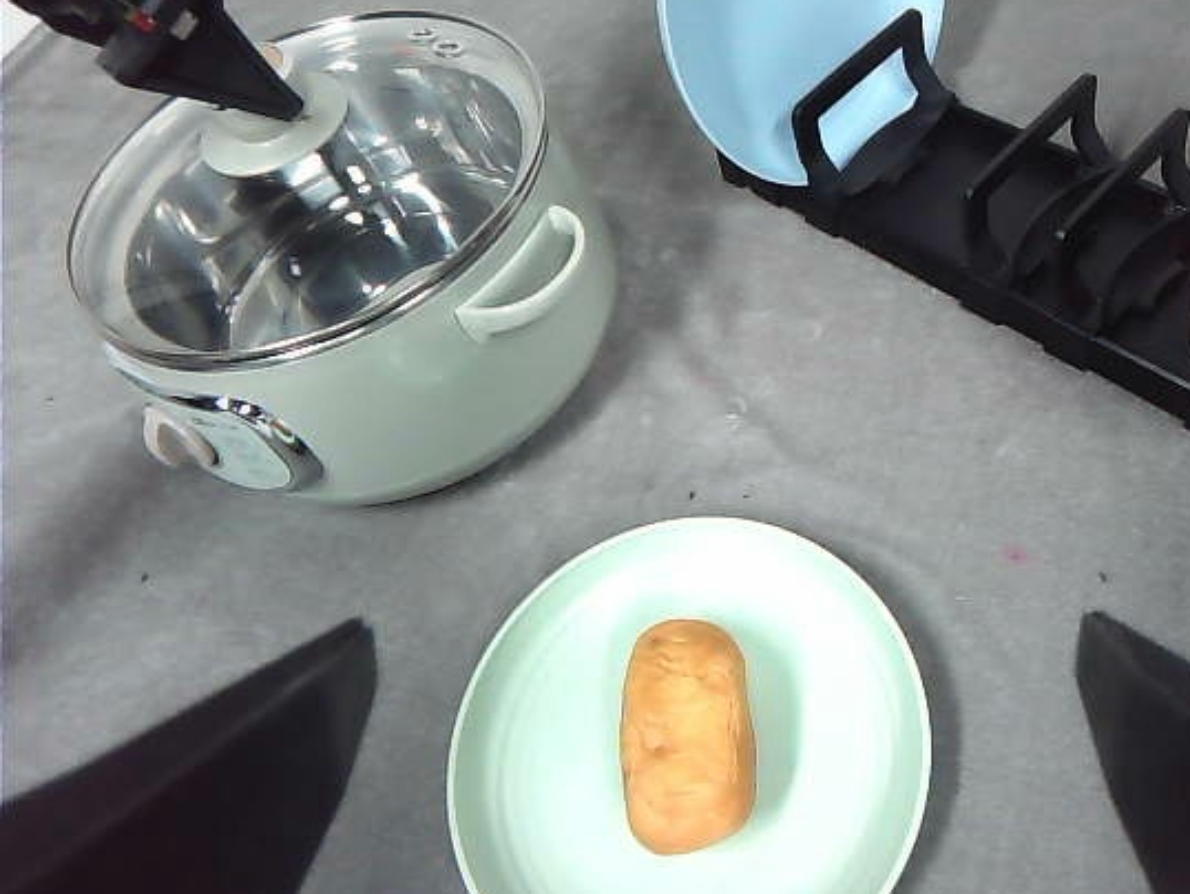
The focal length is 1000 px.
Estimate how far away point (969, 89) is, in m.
0.64
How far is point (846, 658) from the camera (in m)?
0.43
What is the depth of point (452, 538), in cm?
51.5
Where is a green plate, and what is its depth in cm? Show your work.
Location: (531, 764)
Endpoints: (452, 730), (930, 730)
Size in pixels = 930 − 452 = 478 px
Actual size ≈ 19.9 cm
Depth = focal length × actual size ÷ size in pixels = 1000 × 19.9 ÷ 478 = 41.6 cm
